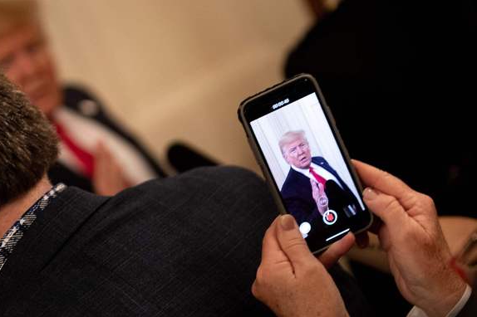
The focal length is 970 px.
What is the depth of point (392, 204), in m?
0.829
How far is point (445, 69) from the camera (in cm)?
115.2
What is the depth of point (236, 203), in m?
0.903
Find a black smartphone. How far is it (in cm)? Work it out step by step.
Position in the image: (305, 160)
Endpoints: (270, 87), (341, 236)
Size in pixels = √((341 − 270)² + (236 − 87)²) = 165 px
True size ≈ 14.5 cm
Distance from the camera = focal length × true size / size in pixels = 970 × 14.5 / 165 = 85.2 cm
